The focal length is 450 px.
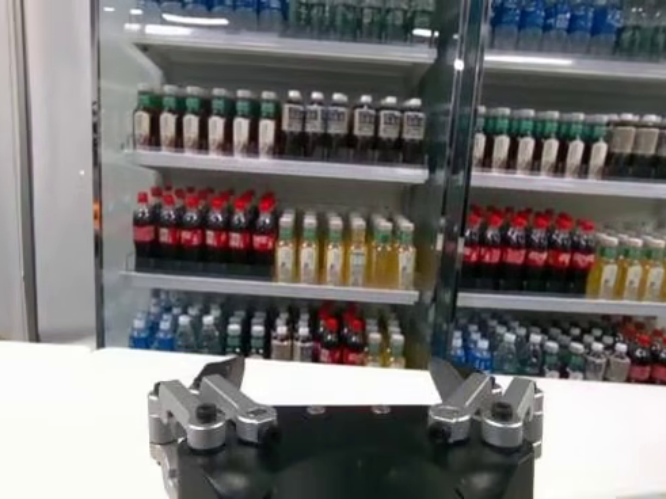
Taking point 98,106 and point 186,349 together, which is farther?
point 186,349

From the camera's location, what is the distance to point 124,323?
53.35 inches

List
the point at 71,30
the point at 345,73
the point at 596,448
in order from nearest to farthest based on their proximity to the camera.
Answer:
the point at 596,448, the point at 345,73, the point at 71,30

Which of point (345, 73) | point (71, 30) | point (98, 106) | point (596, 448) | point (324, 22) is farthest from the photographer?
point (71, 30)

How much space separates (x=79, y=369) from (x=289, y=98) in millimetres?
970

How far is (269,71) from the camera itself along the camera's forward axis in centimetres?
151.8

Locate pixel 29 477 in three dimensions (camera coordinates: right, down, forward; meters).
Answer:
(-0.262, 0.197, 0.367)

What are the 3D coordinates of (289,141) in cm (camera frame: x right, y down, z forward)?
(-13.0, -31.6, 131.7)

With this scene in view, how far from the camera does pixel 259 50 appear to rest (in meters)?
1.260

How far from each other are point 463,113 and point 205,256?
83.1 centimetres

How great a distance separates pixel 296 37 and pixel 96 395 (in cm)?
114.6

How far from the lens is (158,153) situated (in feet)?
4.179

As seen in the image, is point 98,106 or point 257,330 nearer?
point 98,106

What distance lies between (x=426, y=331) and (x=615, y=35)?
1.030 meters

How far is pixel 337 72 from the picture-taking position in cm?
150.0

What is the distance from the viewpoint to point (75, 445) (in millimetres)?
415

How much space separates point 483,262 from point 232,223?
2.510 ft

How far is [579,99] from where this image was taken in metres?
1.584

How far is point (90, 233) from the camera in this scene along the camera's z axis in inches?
74.92

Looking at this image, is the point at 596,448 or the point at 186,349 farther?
the point at 186,349

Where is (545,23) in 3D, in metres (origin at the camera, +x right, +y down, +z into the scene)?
(0.618, -0.656, 1.333)

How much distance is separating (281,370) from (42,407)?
28.0 centimetres

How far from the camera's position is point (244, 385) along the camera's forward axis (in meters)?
0.554
